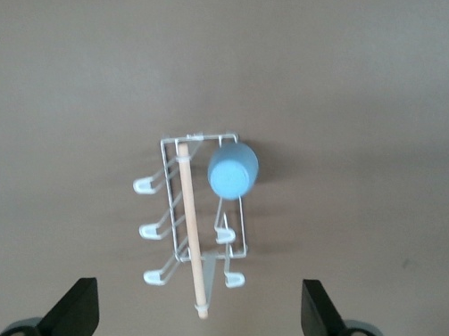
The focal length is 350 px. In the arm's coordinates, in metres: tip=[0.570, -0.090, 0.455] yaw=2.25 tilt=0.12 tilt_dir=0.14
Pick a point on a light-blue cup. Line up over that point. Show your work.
Light-blue cup: pixel (234, 170)
Spot straight below the gripper: (227, 174)
Offset right in the picture: about 0.008 m
Offset up in the picture: about 0.005 m
Picture right, in the arm's axes = (cos(yaw), sin(yaw)) = (cos(2.25), sin(2.25)) = (-0.628, 0.778)
Picture up, in the arm's axes = (-sin(yaw), cos(yaw)) = (-0.778, -0.628)
Move = offset right * picture right + offset up * picture up = 0.008 * (-0.628, 0.778) + 0.005 * (-0.778, -0.628) = (-0.009, 0.003) m
New position = tip + move = (0.570, -0.090) + (-0.009, 0.003) = (0.561, -0.087) m
Length of the move = sqrt((-0.009)^2 + 0.003^2) = 0.009 m
Lined up before the move (within 0.02 m)? 0.009 < 0.02, so yes
